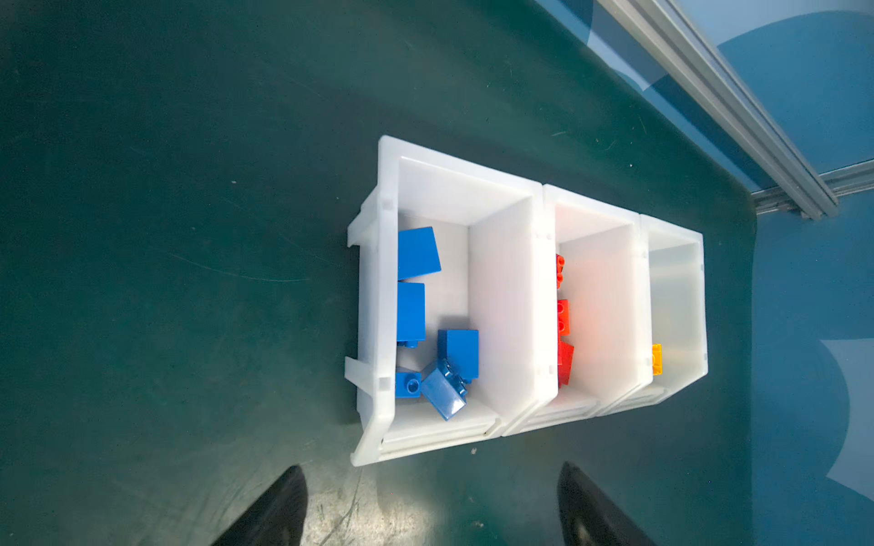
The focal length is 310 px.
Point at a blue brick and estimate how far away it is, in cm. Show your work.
Location: (411, 290)
Endpoints: (411, 283), (411, 346)
Size in pixels = 346 − 283 = 63 px
Actual size ≈ 4.2 cm
Depth = focal length × actual size / size in pixels = 310 × 4.2 / 63 = 20.7 cm
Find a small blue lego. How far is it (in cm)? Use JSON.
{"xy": [417, 243], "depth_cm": 21.9}
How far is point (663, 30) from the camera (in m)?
0.311
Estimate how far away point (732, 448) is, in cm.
51.1
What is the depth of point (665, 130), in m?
0.452
